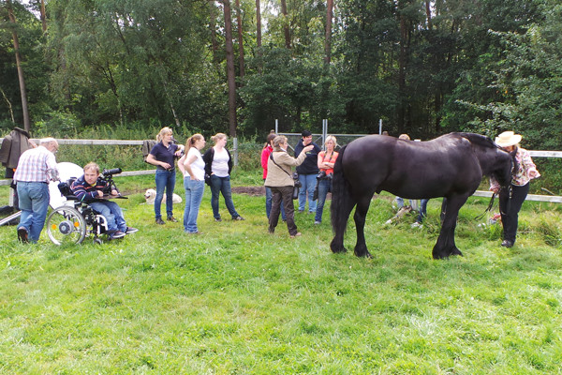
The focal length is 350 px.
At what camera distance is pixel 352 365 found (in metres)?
2.55

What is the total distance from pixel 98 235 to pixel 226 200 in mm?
2406

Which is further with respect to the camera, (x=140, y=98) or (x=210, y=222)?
(x=140, y=98)

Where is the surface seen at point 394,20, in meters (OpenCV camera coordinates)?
(6.75, -9.92, 21.03)

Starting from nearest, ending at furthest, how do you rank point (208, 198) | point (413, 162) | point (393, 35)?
point (413, 162) → point (208, 198) → point (393, 35)

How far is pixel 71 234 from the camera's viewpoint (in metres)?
5.16

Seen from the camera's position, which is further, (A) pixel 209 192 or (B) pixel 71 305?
(A) pixel 209 192

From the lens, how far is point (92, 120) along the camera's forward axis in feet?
74.1

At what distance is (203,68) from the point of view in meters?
20.3

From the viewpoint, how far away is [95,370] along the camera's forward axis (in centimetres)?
248

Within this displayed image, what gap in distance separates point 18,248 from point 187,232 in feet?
7.59

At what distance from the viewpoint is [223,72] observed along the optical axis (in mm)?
22672

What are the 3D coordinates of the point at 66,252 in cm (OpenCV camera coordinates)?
(-288, 88, 477)

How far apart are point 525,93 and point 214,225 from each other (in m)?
9.08

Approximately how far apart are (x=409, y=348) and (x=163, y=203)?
6615 mm

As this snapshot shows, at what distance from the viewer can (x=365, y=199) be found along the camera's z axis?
4.73m

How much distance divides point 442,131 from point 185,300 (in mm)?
23335

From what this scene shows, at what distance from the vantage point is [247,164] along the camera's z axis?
13.0m

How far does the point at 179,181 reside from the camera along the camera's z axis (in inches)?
425

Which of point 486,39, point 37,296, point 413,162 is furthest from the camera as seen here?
point 486,39

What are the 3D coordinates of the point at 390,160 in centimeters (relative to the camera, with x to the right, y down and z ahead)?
(142, -35, 462)

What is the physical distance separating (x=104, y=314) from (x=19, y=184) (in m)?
3.04

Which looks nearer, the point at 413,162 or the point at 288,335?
the point at 288,335
